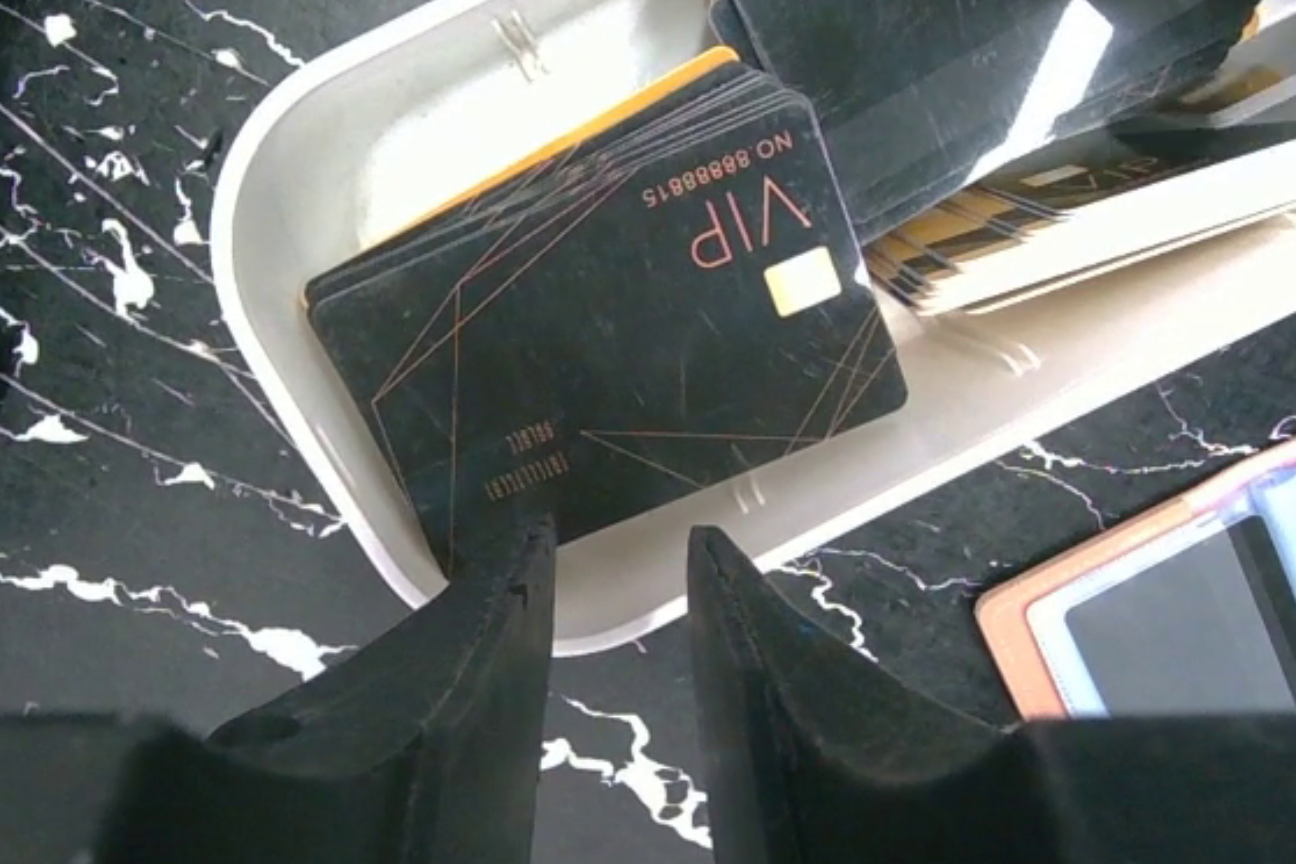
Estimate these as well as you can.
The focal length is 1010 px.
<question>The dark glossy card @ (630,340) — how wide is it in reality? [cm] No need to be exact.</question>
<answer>Looks like 6 centimetres.</answer>
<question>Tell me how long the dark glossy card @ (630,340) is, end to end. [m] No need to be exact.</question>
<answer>It's about 0.08 metres long.</answer>
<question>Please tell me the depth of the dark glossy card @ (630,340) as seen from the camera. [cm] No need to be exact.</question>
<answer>The dark glossy card @ (630,340) sits about 16 centimetres away.</answer>
